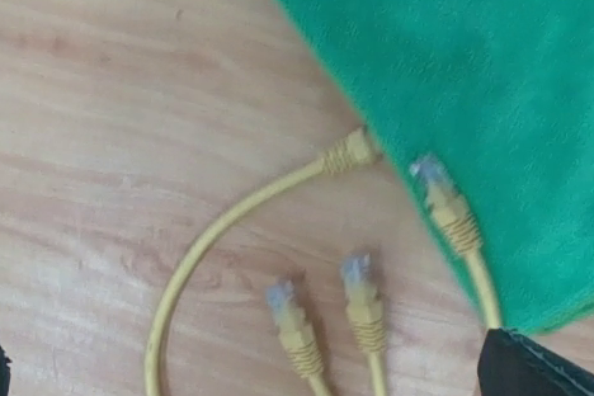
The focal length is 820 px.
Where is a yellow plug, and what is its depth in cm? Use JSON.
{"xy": [297, 339], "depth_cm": 35.3}
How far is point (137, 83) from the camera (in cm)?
36.3
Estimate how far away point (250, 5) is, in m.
0.352
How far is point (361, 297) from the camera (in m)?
0.346
